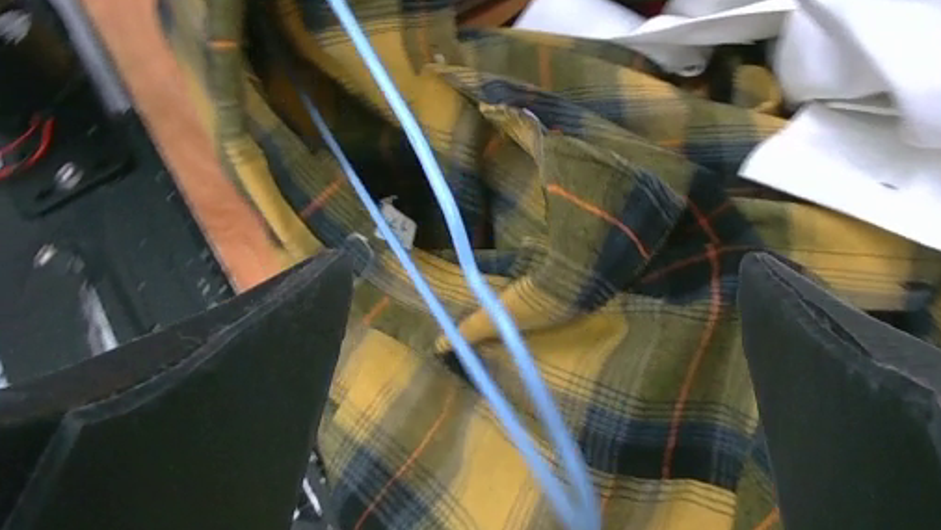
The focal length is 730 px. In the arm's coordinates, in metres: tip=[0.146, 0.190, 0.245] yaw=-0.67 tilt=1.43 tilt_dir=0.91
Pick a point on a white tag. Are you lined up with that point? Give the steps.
White tag: at (402, 218)
Spot straight below the gripper: (573, 446)
Offset right in the picture ≈ -0.084 m
Offset up in the picture ≈ 0.109 m
Picture right, in the arm's axes = (cos(yaw), sin(yaw)) = (cos(-0.67), sin(-0.67)) = (0.784, -0.621)
Picture up, in the arm's axes = (-sin(yaw), cos(yaw)) = (0.621, 0.784)
Move = offset right · picture right + offset up · picture up = -0.084 · (0.784, -0.621) + 0.109 · (0.621, 0.784) = (0.002, 0.138) m
New position = tip + move = (0.146, 0.190) + (0.002, 0.138) = (0.148, 0.328) m
Distance to move = √(0.002² + 0.138²) = 0.138 m
Lined up (within 0.02 m)? 0.138 ≥ 0.02, so no
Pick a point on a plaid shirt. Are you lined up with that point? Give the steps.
Plaid shirt: at (612, 218)
Spot straight below the gripper: (573, 446)
Offset right in the picture ≈ 0.018 m
Offset up in the picture ≈ 0.071 m
Picture right, in the arm's axes = (cos(yaw), sin(yaw)) = (cos(-0.67), sin(-0.67)) = (0.784, -0.621)
Picture up, in the arm's axes = (-sin(yaw), cos(yaw)) = (0.621, 0.784)
Move = offset right · picture right + offset up · picture up = 0.018 · (0.784, -0.621) + 0.071 · (0.621, 0.784) = (0.058, 0.044) m
New position = tip + move = (0.146, 0.190) + (0.058, 0.044) = (0.204, 0.234) m
Distance to move = √(0.058² + 0.044²) = 0.073 m
Lined up (within 0.02 m)? 0.073 ≥ 0.02, so no
